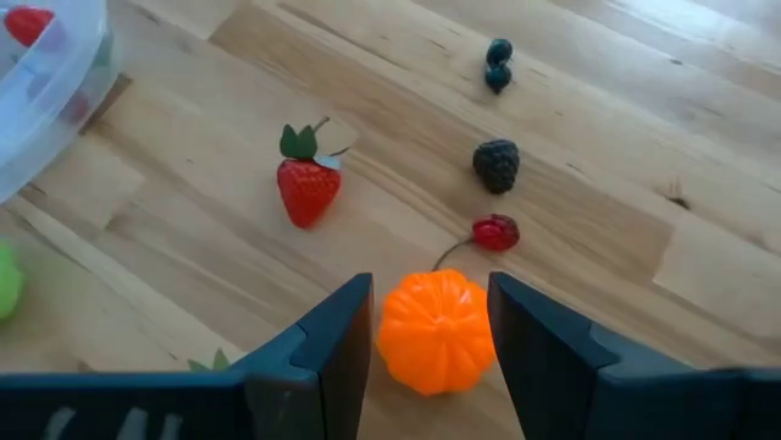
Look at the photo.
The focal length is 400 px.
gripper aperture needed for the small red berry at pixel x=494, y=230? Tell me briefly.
Just about 22 mm.
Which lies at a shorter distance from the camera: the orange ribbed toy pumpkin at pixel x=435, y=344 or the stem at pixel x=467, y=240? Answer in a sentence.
It looks like the orange ribbed toy pumpkin is nearer.
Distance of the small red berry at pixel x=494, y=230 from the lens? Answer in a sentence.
It's 190 mm away.
